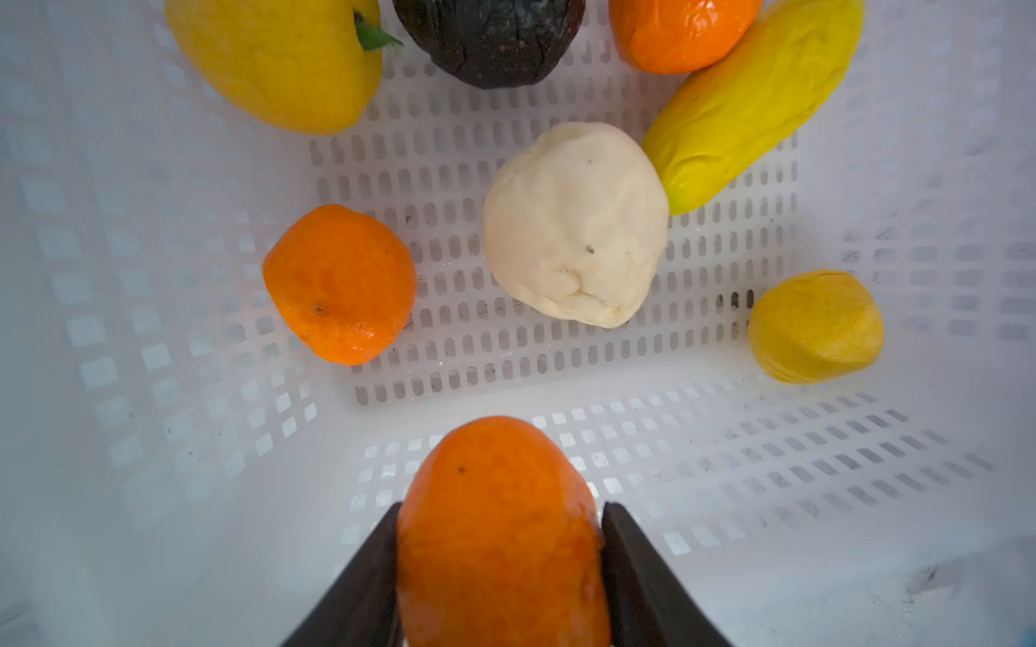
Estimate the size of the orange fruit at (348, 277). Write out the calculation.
True span ≈ 5.4 cm
Opposite edges: (294, 331), (393, 233)
Apparent span = √((393 − 294)² + (331 − 233)²) = 139 px
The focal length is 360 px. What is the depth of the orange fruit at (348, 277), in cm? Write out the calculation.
Distance = focal length × true span / apparent span = 360 × 5.4 / 139 = 14.0 cm
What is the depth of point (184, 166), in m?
0.124
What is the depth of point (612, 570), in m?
0.082
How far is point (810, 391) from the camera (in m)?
0.186
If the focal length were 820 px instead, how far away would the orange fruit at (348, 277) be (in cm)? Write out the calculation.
Distance = focal length × true span / apparent span = 820 × 5.4 / 139 = 31.9 cm
